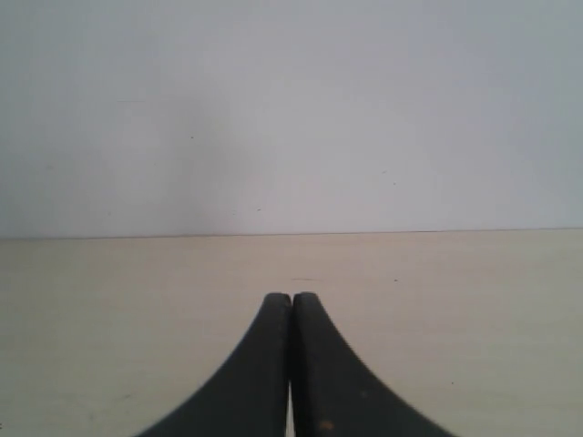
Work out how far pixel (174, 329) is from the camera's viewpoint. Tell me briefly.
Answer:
The depth is 0.507 m.
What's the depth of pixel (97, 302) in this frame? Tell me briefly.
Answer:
Approximately 0.569 m.
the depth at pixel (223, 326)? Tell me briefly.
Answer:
Roughly 0.504 m from the viewpoint.
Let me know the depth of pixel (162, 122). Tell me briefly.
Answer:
About 0.675 m from the camera.
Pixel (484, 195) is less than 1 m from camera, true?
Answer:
yep
